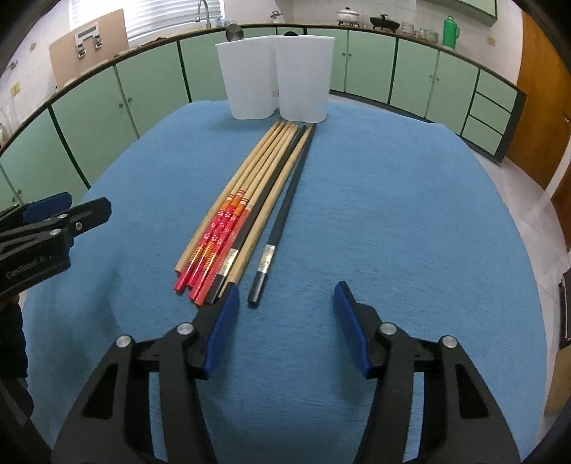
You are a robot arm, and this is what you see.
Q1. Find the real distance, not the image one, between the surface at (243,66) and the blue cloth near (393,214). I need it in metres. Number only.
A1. 0.244

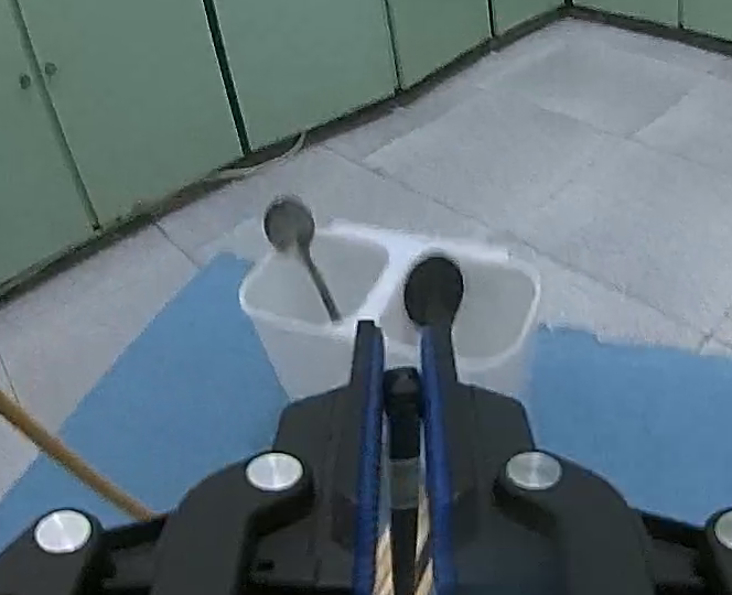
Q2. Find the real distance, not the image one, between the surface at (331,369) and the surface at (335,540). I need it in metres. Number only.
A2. 0.287

